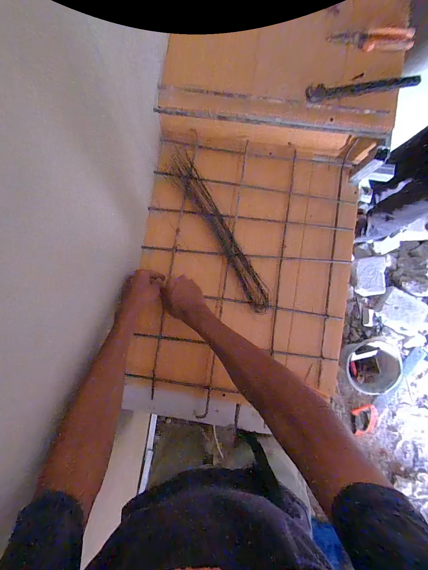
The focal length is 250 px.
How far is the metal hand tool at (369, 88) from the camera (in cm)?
54.5
